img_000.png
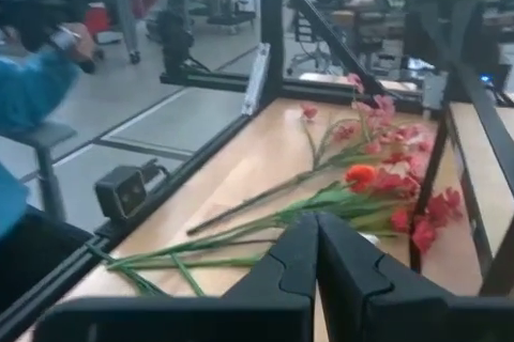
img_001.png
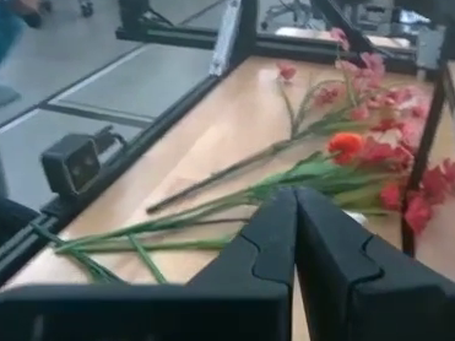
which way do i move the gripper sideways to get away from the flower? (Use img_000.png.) Left.
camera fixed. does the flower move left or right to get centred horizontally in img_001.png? Left.
